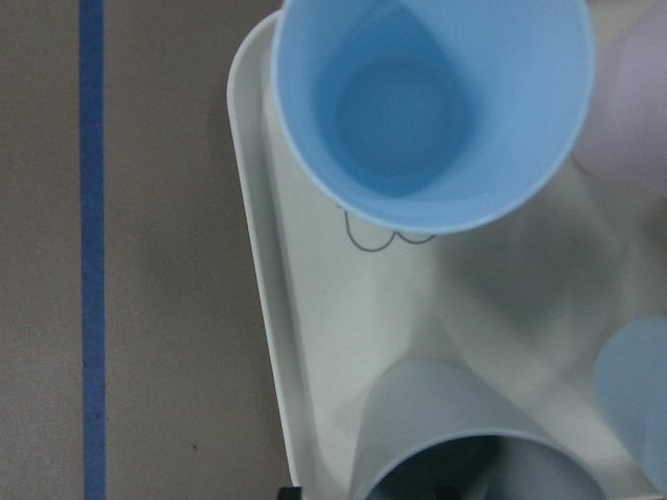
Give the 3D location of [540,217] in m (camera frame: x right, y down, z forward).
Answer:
(0.086, -0.015, 0.201)

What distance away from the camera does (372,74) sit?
7.50 inches

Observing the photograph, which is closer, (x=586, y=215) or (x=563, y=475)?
(x=563, y=475)

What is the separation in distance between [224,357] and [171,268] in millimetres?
45

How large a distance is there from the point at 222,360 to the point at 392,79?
13.7cm

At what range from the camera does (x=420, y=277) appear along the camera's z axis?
0.671ft

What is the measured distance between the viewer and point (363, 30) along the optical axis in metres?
0.162

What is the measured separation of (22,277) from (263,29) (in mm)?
144

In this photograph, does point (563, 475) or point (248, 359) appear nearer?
point (563, 475)

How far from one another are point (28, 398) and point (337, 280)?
146 mm

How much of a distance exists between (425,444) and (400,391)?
4.8 cm

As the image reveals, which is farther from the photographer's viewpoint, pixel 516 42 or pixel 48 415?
pixel 48 415

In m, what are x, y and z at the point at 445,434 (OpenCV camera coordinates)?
(0.031, 0.050, 0.134)

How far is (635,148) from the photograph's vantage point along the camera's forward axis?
14.1 cm

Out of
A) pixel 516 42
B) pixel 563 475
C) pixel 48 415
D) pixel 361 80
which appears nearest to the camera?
pixel 516 42

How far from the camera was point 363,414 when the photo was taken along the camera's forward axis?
0.204m

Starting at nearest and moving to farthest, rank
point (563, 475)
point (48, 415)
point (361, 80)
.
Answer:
point (563, 475), point (361, 80), point (48, 415)

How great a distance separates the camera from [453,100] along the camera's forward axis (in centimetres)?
18.8

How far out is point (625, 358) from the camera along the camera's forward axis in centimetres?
18.9

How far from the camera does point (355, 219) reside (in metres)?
0.202

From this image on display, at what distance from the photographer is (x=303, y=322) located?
0.207m

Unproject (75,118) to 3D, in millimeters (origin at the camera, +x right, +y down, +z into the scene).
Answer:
(-105, -55, 197)

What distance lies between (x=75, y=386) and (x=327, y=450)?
11.4 cm
